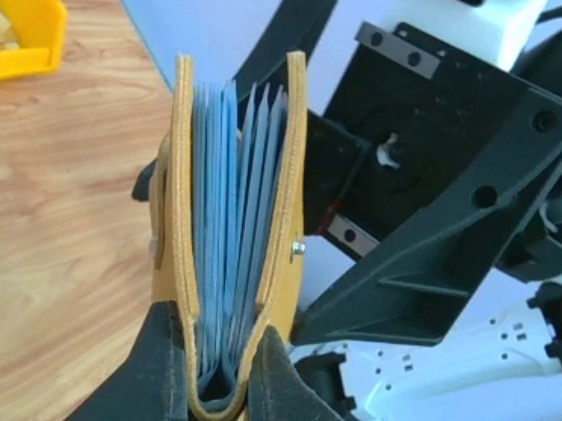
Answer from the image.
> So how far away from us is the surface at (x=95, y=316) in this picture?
approximately 625 mm
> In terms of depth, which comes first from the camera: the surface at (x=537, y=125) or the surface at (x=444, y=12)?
the surface at (x=537, y=125)
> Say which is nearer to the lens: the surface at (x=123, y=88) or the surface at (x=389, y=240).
the surface at (x=389, y=240)
